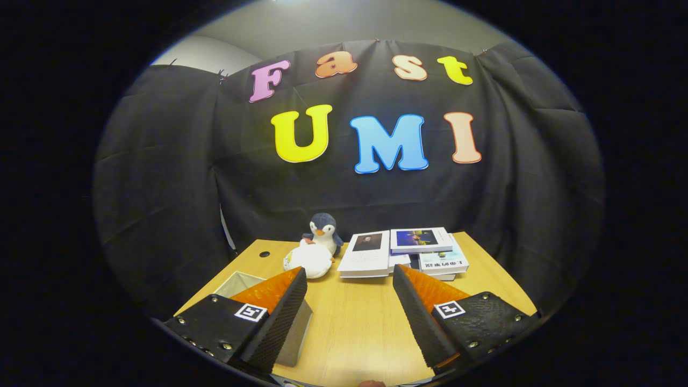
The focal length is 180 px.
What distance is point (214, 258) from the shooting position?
32.69 inches

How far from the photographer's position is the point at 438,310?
0.066 m

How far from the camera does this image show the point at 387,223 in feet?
2.986

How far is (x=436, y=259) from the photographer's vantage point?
51.8 centimetres

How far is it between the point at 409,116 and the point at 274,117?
71.1cm

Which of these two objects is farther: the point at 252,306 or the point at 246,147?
the point at 246,147

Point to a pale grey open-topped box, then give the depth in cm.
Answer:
[242, 282], 37.8 cm

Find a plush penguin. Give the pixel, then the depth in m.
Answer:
[324, 230], 0.672 m

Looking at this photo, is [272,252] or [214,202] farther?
[214,202]

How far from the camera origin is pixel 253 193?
0.930m

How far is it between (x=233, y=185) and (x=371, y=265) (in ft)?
3.126

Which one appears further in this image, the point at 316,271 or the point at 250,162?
the point at 250,162

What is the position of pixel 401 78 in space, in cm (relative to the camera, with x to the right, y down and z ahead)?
(28.0, -74.0, 68.8)

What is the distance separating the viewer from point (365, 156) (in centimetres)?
82.9

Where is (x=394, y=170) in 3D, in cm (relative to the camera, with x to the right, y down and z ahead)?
(22.1, -16.9, 83.0)

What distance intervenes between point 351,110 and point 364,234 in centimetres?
68.9

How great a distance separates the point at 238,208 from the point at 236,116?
0.676 metres

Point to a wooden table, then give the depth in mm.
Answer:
[354, 328], 353 mm

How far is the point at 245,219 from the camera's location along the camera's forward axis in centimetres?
97.1

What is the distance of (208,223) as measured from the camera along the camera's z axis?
0.836 metres
